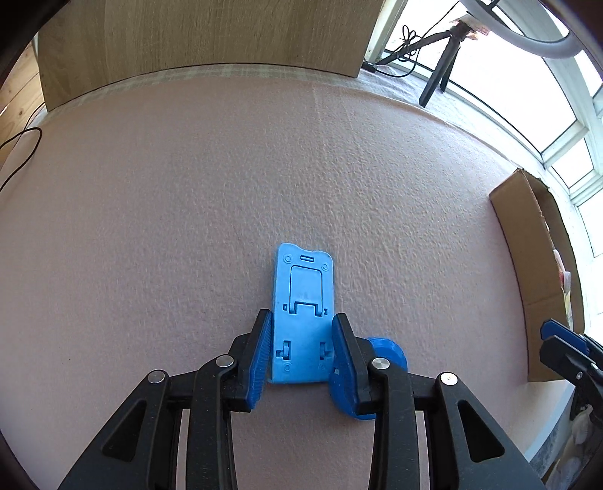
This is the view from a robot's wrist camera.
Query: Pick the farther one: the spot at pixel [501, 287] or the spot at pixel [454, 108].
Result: The spot at pixel [454, 108] is further.
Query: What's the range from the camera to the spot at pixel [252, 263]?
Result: Approximately 13.5 centimetres.
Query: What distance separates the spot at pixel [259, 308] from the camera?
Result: Roughly 12.7 centimetres.
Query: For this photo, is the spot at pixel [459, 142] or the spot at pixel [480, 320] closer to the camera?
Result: The closer one is the spot at pixel [480, 320].
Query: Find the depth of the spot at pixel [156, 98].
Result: Around 17.5 centimetres.
